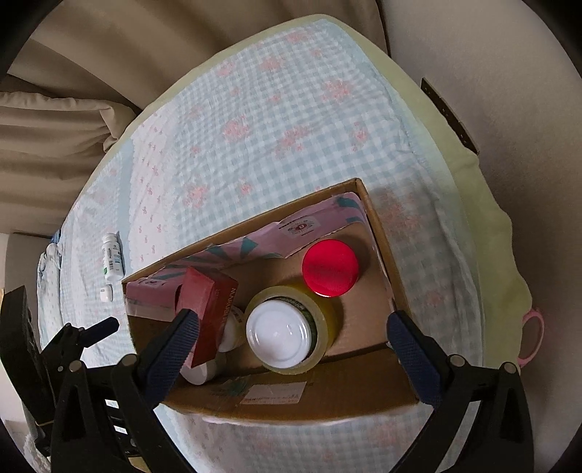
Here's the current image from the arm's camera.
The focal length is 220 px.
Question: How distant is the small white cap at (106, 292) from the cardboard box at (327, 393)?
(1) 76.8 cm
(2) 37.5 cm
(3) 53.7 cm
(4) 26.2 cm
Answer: 3

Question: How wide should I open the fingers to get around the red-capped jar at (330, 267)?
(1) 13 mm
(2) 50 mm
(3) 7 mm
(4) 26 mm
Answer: 2

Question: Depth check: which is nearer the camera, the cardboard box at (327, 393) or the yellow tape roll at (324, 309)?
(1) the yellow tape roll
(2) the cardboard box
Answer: 2

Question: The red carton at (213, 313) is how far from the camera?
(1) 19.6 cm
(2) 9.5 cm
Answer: 1

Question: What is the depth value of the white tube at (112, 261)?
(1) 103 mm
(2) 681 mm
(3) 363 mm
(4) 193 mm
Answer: 3

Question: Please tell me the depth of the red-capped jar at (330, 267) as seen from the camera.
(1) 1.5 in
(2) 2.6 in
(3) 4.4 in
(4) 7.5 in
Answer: 4

